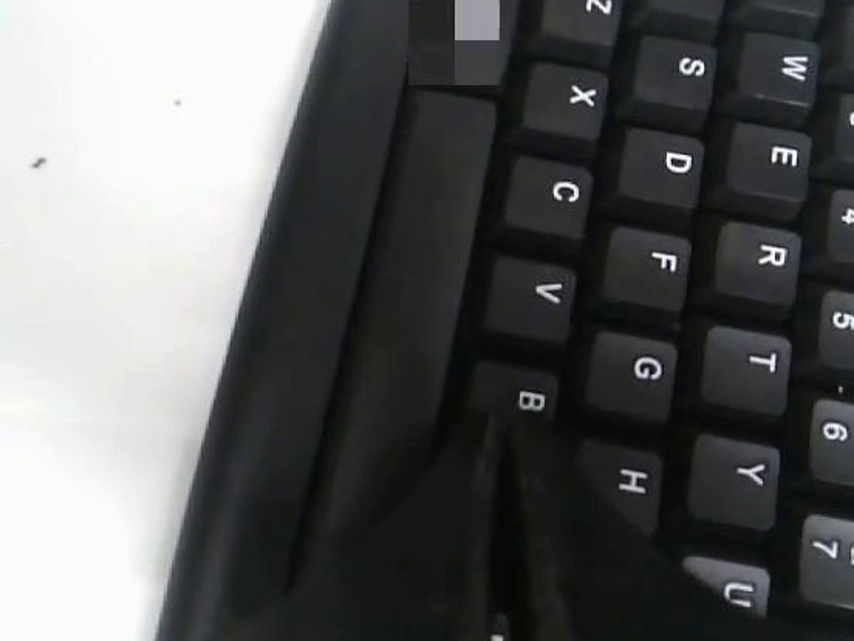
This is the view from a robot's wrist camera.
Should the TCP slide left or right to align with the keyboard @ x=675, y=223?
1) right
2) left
1) right

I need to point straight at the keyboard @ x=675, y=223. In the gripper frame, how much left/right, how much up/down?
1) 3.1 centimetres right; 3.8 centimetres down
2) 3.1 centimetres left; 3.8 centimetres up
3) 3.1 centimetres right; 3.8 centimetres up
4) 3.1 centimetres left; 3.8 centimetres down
3) 3.1 centimetres right; 3.8 centimetres up

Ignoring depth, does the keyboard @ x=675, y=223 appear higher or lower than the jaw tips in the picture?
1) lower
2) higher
2) higher

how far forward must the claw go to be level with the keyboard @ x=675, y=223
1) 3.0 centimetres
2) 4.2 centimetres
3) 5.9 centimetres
1) 3.0 centimetres

